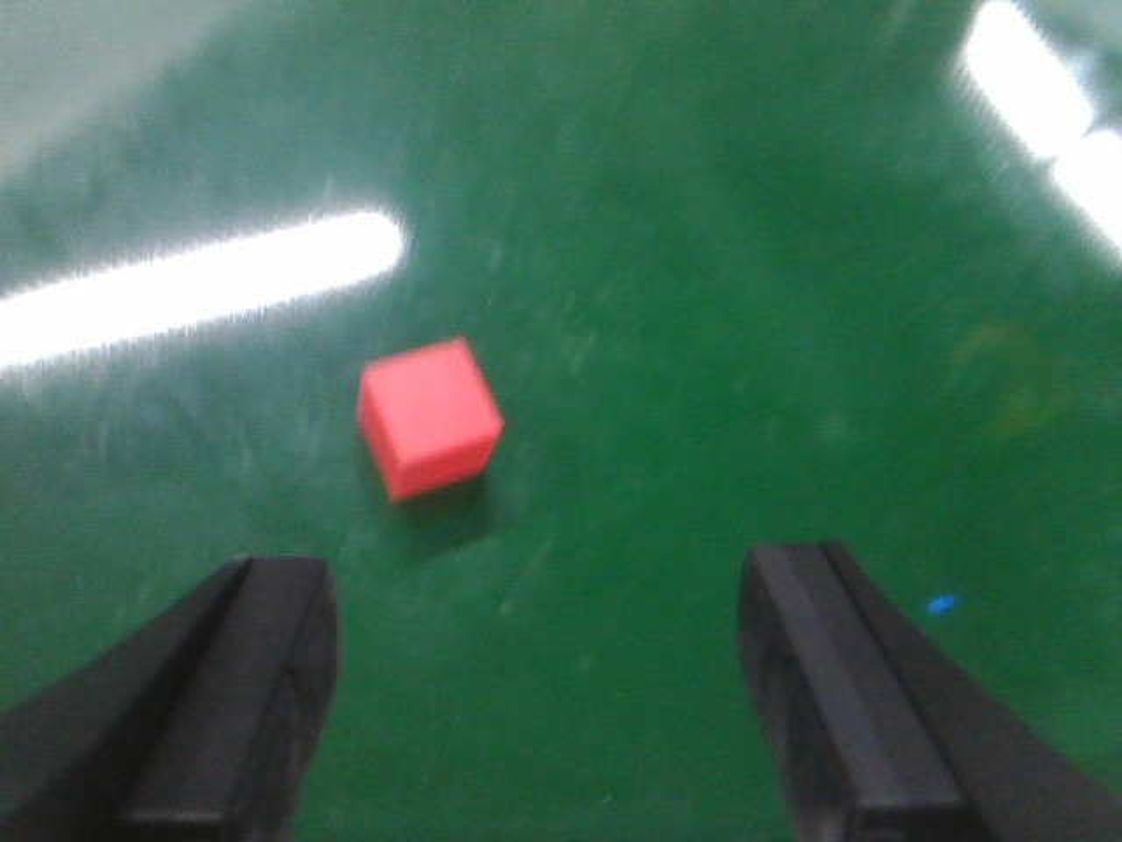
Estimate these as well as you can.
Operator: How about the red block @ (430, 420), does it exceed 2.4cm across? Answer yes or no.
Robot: yes
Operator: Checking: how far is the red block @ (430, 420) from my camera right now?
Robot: 27.5cm
